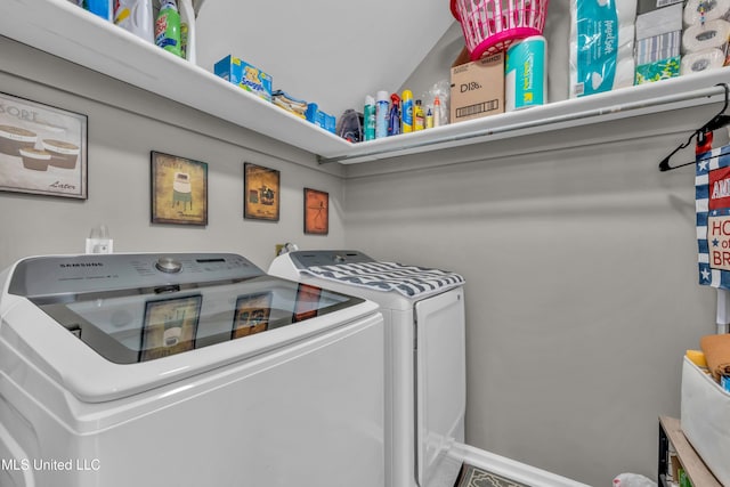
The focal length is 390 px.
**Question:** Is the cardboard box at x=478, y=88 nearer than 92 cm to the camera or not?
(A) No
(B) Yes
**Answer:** A

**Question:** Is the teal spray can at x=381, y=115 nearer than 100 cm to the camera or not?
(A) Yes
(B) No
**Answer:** B

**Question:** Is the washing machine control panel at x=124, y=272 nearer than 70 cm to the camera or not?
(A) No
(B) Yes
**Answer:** A

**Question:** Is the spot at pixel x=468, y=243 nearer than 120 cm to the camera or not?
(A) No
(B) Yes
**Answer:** A

